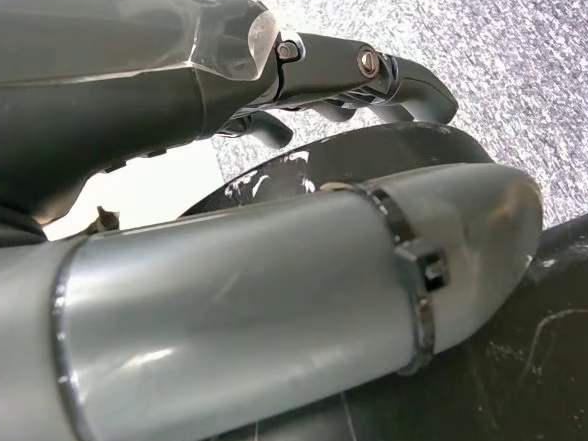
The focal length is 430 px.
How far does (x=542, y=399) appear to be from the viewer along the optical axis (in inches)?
2.41

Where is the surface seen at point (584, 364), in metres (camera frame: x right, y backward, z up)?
(0.046, -0.063, -0.023)

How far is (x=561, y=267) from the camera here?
0.072m

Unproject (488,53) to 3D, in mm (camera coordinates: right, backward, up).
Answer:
(385, -819, 331)

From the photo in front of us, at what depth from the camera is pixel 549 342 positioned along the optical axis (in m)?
0.065

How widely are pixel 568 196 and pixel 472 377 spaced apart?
0.757 metres

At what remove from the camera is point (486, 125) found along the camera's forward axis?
0.813 m

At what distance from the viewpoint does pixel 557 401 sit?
0.061 meters

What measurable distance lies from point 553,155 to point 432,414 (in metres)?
0.786

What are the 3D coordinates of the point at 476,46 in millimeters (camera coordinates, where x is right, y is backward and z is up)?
(370, -841, 353)

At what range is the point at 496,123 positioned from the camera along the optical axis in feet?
2.618

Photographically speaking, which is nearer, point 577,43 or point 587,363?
point 587,363

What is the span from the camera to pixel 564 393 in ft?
0.202

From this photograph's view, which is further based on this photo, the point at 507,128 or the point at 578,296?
the point at 507,128

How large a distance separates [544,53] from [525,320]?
843 mm

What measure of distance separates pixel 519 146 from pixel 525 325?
0.800 metres

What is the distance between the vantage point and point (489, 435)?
0.196ft

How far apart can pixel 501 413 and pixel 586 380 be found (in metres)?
0.015

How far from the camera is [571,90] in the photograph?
2.259ft

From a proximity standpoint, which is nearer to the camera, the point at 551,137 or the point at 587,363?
the point at 587,363
